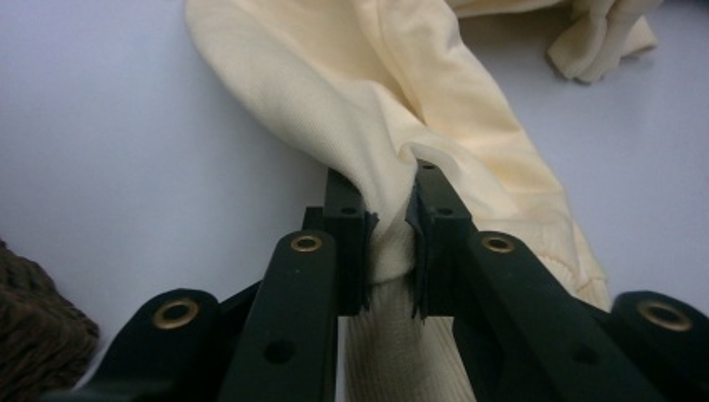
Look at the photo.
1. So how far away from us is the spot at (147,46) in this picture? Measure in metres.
approximately 0.199 m
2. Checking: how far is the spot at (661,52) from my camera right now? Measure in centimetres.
approximately 23.2 cm
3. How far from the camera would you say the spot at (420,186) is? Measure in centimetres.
approximately 9.8 cm
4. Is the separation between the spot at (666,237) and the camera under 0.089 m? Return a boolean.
false
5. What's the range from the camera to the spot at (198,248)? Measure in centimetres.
approximately 13.5 cm
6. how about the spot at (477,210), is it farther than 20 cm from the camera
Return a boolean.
false
